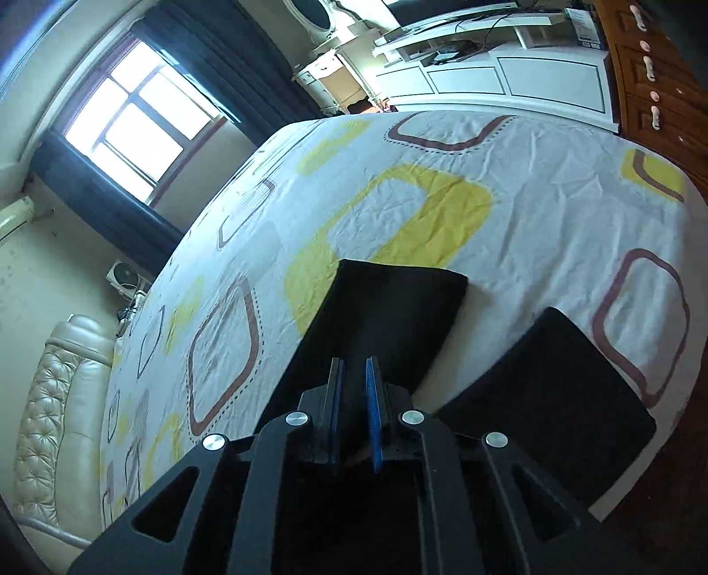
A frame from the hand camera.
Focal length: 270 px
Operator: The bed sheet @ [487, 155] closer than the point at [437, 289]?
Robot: Nope.
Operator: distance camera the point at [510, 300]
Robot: About 0.196 meters.
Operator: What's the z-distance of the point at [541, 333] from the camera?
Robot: About 0.161 meters.
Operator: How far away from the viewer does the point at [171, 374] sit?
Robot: About 0.526 meters.
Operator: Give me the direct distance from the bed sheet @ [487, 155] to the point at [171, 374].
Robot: About 0.763 meters.
